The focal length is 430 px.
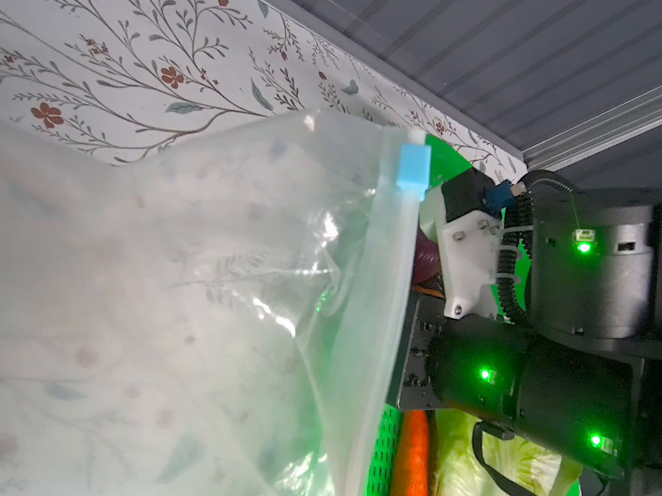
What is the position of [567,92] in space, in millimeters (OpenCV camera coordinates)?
(331, -201, 608)

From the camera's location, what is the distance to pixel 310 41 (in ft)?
1.427

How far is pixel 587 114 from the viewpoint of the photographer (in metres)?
0.657

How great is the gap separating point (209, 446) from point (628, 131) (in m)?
0.693

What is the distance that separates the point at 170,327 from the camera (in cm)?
27.5

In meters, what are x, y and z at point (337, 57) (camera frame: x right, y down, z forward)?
(0.007, -0.179, 0.456)

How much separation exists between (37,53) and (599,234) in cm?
31.8

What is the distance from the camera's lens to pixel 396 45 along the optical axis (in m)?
0.525

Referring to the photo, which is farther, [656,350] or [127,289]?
[127,289]

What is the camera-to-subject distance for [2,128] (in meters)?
0.250

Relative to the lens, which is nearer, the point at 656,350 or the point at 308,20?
the point at 656,350

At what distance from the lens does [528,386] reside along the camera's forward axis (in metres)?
0.208

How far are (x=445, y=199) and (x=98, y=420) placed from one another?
0.793 feet

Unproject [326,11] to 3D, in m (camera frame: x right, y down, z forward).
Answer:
(-0.004, -0.232, 0.480)

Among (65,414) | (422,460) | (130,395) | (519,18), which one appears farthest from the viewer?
(519,18)

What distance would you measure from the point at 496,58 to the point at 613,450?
1.591ft

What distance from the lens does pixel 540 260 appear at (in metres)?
0.191

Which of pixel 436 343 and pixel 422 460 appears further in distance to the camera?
pixel 422 460

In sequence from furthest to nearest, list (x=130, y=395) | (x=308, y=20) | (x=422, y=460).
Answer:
(x=308, y=20)
(x=422, y=460)
(x=130, y=395)

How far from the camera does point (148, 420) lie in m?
0.251

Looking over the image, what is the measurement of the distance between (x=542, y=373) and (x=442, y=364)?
2.28 inches

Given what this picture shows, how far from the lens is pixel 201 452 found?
0.867 ft

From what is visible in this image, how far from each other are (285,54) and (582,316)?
0.332m
